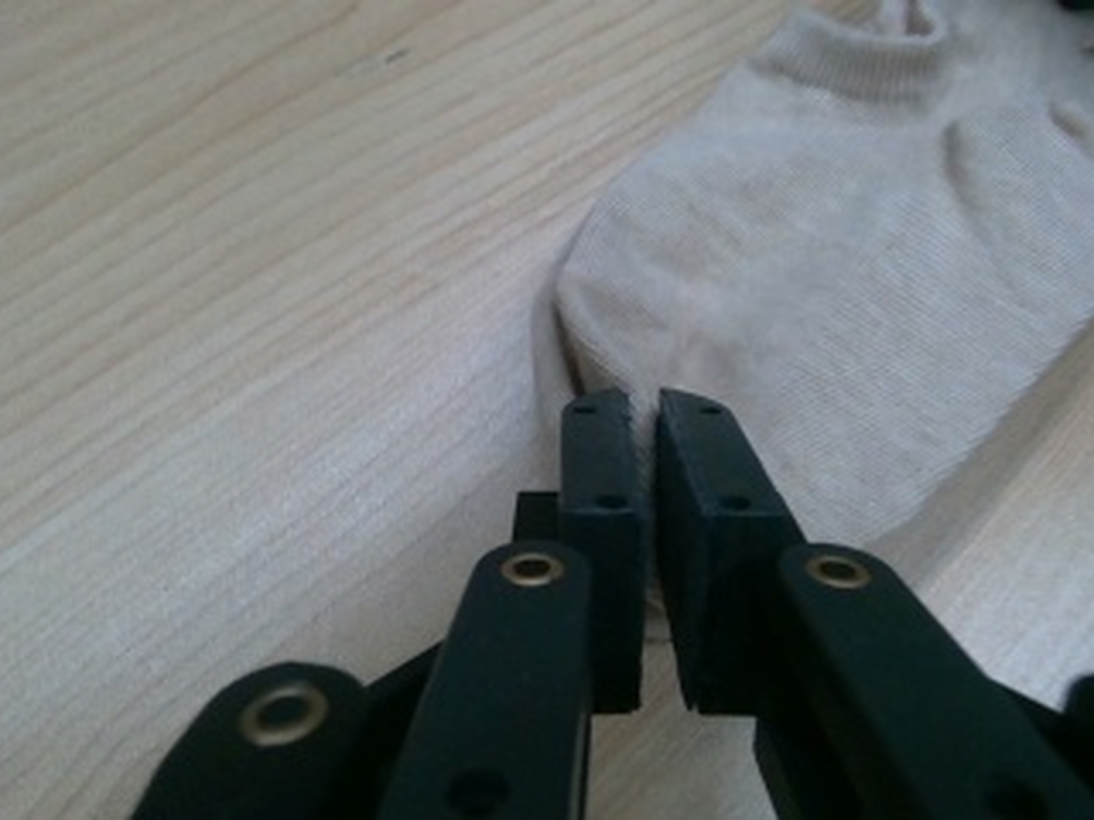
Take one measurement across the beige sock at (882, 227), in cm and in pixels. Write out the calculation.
Physical size ≈ 9.0 cm
Endpoints: (721, 84), (1043, 370)
Size in pixels = √((1043 − 721)² + (370 − 84)²) = 431 px
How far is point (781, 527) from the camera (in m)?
0.077
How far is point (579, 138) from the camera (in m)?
0.167
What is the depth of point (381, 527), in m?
0.128
